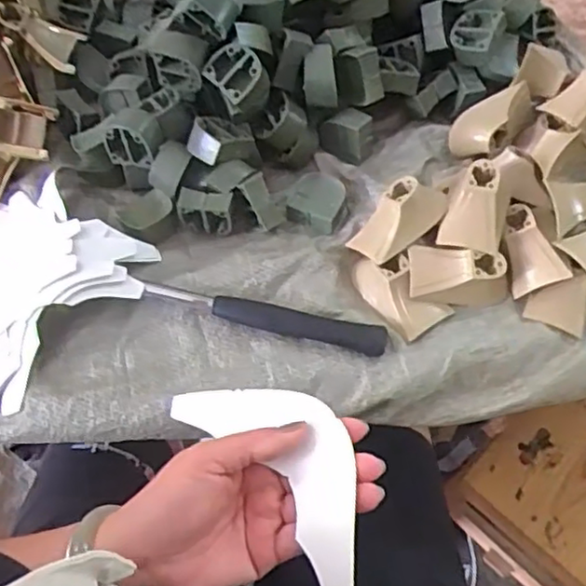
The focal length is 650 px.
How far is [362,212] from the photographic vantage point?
22.01 inches

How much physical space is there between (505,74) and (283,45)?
217mm

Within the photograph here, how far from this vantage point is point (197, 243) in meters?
0.561

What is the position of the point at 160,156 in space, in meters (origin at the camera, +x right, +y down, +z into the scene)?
(-0.111, -0.115, 0.549)

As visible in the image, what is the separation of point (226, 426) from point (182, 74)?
0.311 metres

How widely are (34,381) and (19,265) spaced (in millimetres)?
104

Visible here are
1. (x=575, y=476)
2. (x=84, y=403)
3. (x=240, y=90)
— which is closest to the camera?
(x=84, y=403)

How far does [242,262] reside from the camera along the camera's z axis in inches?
20.86

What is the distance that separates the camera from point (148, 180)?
1.858ft

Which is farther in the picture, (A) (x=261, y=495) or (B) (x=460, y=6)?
(B) (x=460, y=6)

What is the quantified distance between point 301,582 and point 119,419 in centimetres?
20.2

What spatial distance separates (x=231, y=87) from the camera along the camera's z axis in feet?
1.738

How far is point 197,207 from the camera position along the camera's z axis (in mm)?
545

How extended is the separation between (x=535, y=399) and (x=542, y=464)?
0.871 feet

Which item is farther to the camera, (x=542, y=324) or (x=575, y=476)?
(x=575, y=476)

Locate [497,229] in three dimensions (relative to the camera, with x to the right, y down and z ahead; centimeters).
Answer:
(15.9, -4.9, 50.6)

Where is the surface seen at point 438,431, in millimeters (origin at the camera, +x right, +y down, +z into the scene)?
(259, 247, 1160)

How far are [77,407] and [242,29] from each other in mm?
327

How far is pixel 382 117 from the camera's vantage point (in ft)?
2.040

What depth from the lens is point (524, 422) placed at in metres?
0.752

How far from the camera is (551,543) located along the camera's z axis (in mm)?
674

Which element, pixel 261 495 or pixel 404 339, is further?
pixel 404 339

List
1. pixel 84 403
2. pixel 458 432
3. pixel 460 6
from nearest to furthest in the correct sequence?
pixel 84 403, pixel 460 6, pixel 458 432
